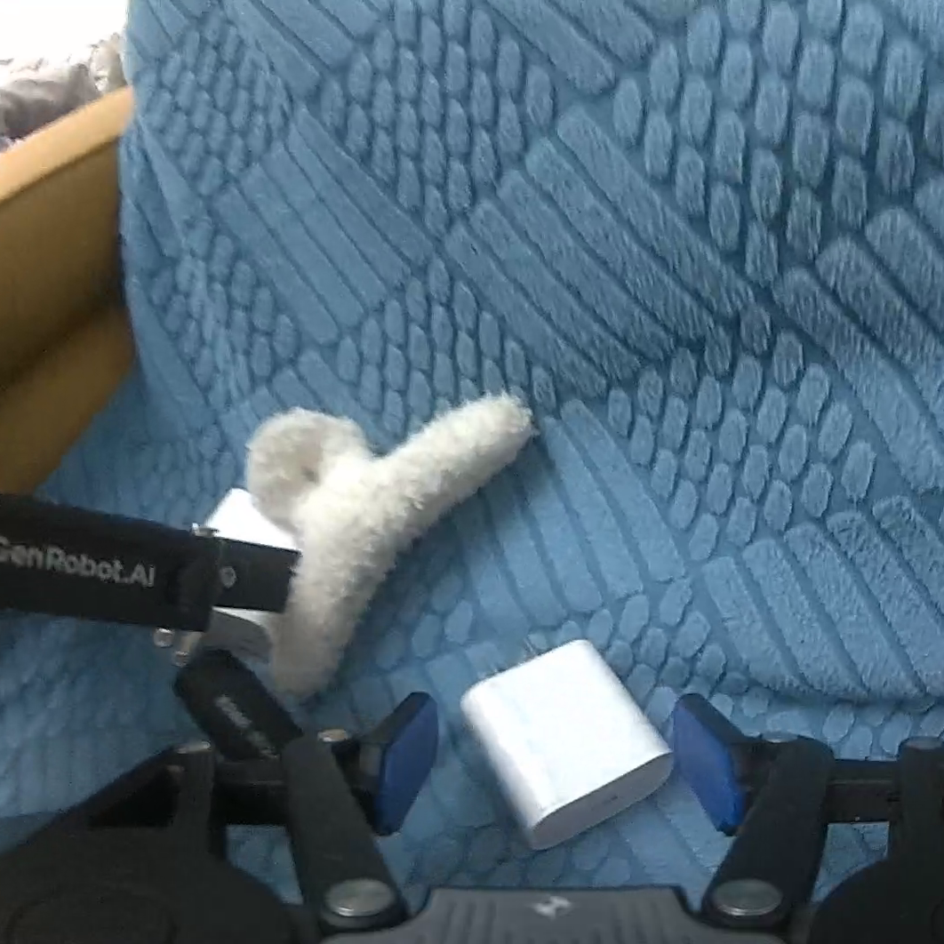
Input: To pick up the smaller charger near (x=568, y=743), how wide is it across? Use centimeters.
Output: 4.2 centimeters or so.
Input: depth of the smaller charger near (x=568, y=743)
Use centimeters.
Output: It's 16.2 centimeters away.
